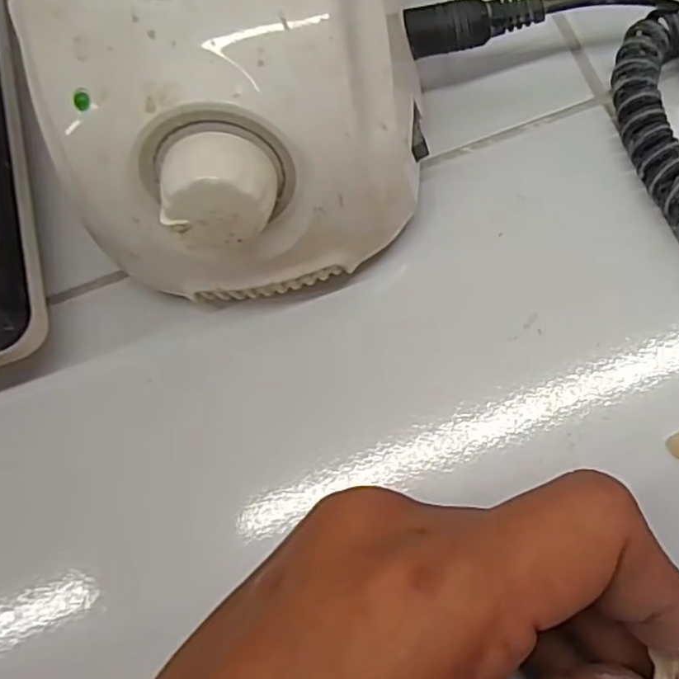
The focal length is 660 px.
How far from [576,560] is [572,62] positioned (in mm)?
180

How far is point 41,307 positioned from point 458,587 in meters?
0.157

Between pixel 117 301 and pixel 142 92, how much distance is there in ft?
0.275

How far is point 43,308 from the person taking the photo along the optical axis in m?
0.221

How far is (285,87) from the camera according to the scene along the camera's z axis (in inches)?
6.62

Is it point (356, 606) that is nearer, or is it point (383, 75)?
point (356, 606)

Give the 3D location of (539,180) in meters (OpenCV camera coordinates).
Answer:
(0.070, -0.056, 0.219)

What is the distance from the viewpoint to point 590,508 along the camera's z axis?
135mm

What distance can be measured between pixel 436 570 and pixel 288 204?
0.359 ft

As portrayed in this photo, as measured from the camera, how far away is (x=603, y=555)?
0.131 m

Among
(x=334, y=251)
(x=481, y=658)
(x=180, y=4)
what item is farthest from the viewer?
(x=334, y=251)

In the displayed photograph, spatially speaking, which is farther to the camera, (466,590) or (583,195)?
(583,195)

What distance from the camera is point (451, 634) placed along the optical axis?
0.119 m

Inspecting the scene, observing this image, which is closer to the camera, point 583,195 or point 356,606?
point 356,606

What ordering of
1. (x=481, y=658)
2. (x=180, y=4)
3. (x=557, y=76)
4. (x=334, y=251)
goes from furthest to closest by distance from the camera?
(x=557, y=76) → (x=334, y=251) → (x=180, y=4) → (x=481, y=658)

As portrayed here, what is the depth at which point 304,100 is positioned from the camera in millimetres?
170

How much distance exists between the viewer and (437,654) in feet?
0.386

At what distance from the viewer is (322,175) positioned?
0.594 feet

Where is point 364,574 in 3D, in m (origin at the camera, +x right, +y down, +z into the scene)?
(0.006, 0.043, 0.127)

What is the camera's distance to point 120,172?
0.182 meters

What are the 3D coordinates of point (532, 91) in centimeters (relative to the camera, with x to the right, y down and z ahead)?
(7.1, -9.1, 22.8)

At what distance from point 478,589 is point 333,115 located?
4.70 inches
